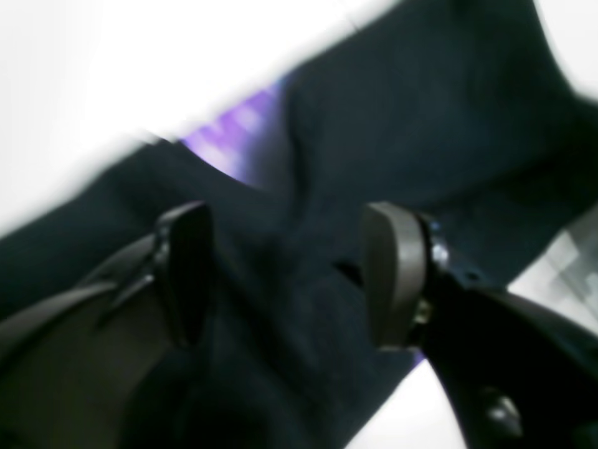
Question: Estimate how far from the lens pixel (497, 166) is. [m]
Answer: 0.210

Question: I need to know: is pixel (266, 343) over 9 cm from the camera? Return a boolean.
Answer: True

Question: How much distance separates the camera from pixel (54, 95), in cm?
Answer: 16.9

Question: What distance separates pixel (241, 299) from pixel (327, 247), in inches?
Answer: 2.1

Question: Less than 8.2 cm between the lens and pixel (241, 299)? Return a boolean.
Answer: False

